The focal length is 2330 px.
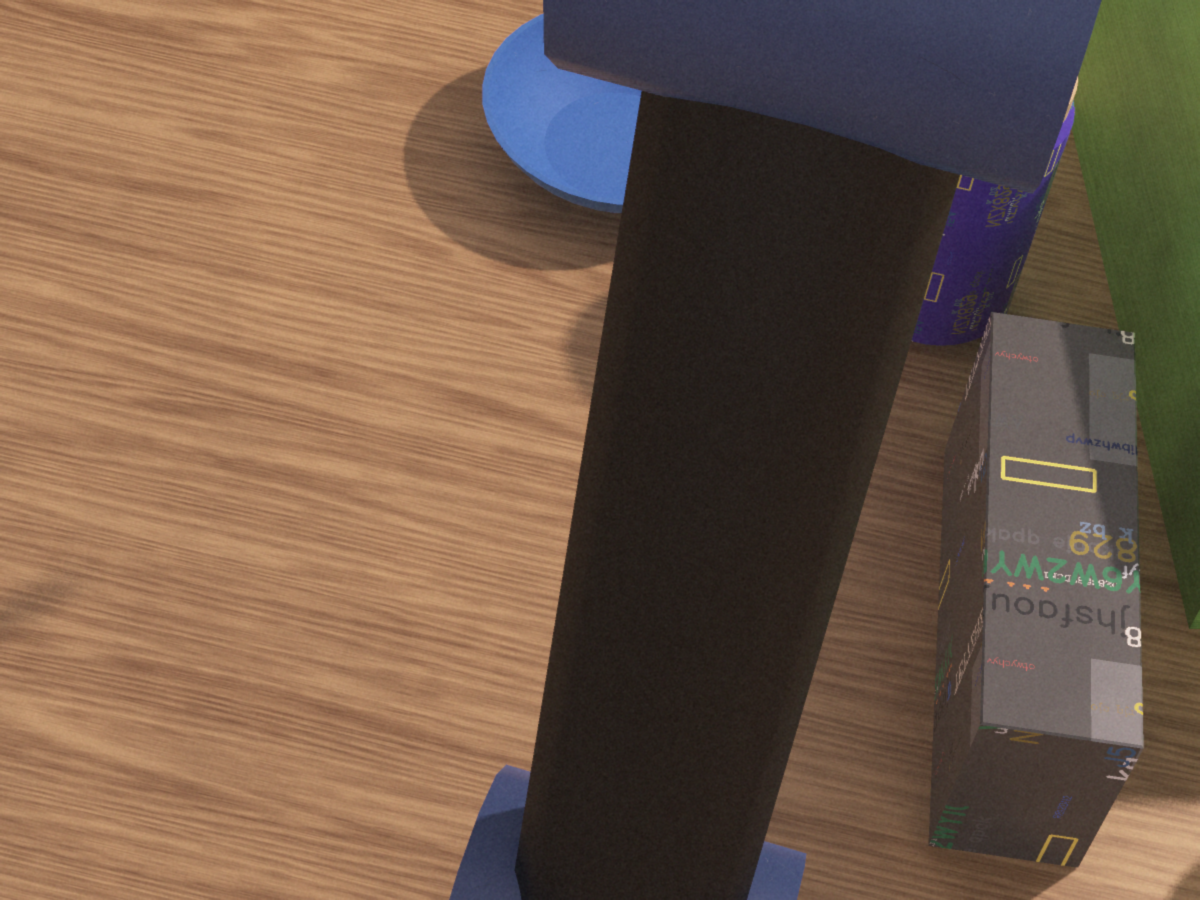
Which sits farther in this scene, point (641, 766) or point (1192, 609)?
point (1192, 609)

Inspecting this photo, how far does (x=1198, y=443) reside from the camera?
0.95 metres

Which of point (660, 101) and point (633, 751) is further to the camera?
point (633, 751)

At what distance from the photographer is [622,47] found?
0.44 m

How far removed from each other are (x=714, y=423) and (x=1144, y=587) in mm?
511

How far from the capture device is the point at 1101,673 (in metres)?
0.83

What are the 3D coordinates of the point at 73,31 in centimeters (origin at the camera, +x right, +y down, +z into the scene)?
(-25.2, -20.0, 111.4)

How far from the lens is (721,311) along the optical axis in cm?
48.5

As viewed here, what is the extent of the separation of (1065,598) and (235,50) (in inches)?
19.64

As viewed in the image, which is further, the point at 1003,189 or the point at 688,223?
the point at 1003,189

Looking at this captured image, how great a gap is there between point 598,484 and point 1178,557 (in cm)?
49.3

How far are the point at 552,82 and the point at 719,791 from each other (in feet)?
1.86

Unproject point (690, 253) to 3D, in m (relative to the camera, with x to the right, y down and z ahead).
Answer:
(0.019, -0.040, 0.480)

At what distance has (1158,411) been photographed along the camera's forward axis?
3.284 ft

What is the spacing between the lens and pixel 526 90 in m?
1.09

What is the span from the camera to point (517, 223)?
1064 mm

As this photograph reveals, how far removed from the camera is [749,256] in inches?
18.61
